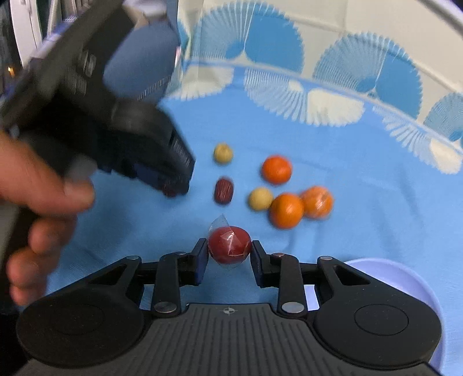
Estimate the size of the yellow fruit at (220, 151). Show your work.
Real size ≈ 2.7 cm
Edge pixels: (215, 146), (230, 161)
Size in pixels = √((230 − 215)² + (161 − 146)²) = 21 px
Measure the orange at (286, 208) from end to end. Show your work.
Real size ≈ 3.7 cm
Edge pixels: (286, 193), (286, 228)
Size in pixels = 228 − 193 = 35 px
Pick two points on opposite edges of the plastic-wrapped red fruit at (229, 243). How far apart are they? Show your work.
Real size ≈ 2.6 cm
Edge pixels: (229, 226), (230, 264)
Size in pixels = √((230 − 229)² + (264 − 226)²) = 38 px
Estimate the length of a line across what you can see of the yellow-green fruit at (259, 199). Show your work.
Real size ≈ 2.8 cm
Edge pixels: (254, 210), (266, 187)
Size in pixels = √((266 − 254)² + (210 − 187)²) = 26 px
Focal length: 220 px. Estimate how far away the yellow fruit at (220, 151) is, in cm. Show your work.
Distance from the camera = focal length × real size / size in pixels = 220 × 2.7 / 21 = 28.3 cm
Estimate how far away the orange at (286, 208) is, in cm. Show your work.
Distance from the camera = focal length × real size / size in pixels = 220 × 3.7 / 35 = 23.3 cm
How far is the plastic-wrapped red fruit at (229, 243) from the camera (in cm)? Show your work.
Distance from the camera = focal length × real size / size in pixels = 220 × 2.6 / 38 = 15.1 cm
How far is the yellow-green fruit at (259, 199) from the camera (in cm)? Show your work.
Distance from the camera = focal length × real size / size in pixels = 220 × 2.8 / 26 = 23.7 cm
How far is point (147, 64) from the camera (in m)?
0.359
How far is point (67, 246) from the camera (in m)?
0.203
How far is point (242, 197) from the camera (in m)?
0.253
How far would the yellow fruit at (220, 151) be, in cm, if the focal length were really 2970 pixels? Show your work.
Distance from the camera = focal length × real size / size in pixels = 2970 × 2.7 / 21 = 381.9 cm
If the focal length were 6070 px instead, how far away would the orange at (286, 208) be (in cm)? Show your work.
Distance from the camera = focal length × real size / size in pixels = 6070 × 3.7 / 35 = 641.7 cm
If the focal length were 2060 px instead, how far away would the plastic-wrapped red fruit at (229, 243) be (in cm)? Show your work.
Distance from the camera = focal length × real size / size in pixels = 2060 × 2.6 / 38 = 140.9 cm
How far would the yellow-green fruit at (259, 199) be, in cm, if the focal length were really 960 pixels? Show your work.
Distance from the camera = focal length × real size / size in pixels = 960 × 2.8 / 26 = 103.4 cm
